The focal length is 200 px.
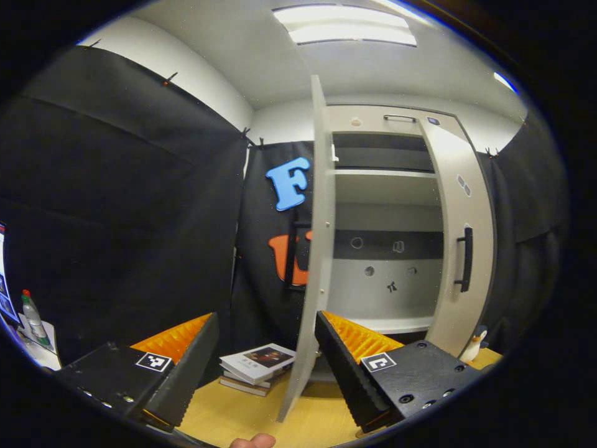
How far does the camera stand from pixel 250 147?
1.13 metres

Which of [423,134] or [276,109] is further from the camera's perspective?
[276,109]

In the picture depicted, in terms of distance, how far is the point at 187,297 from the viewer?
0.66 metres

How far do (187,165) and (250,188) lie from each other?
0.40m

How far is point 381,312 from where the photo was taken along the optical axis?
61.7cm

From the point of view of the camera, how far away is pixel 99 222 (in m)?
0.36

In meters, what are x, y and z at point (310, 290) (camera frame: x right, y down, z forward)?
(0.014, 0.077, 0.192)

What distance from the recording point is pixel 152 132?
0.50 meters

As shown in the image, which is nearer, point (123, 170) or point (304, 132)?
point (123, 170)

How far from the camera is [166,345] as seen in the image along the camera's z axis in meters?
0.07

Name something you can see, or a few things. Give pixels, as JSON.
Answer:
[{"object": "spray bottle", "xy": [32, 317]}]

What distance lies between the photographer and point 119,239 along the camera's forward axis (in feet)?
1.40

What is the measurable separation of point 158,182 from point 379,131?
0.75 m

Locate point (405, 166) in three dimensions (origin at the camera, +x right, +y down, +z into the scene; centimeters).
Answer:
(42.0, -24.7, 65.8)

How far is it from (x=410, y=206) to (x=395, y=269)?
10.61 inches

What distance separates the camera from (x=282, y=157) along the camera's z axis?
107.1 cm

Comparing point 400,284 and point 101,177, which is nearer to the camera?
point 101,177

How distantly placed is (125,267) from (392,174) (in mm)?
852
